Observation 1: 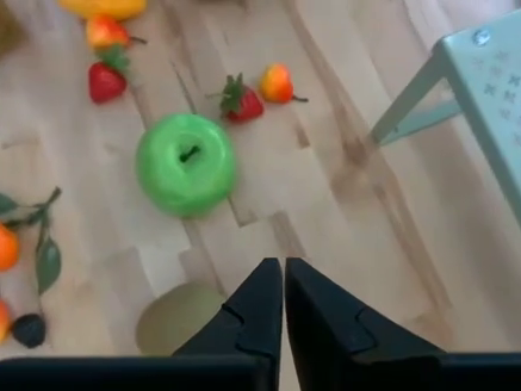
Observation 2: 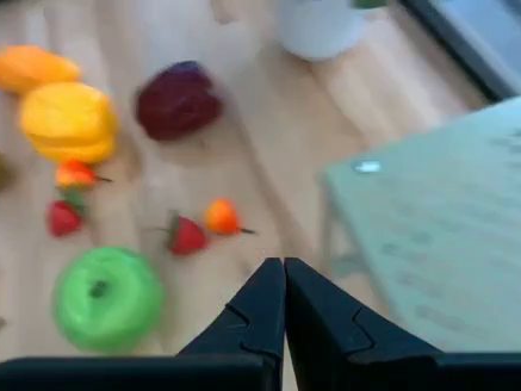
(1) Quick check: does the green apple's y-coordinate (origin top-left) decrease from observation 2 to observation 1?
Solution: Yes
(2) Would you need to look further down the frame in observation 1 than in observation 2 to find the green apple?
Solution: No
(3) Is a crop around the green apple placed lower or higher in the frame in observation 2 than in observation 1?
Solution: Lower
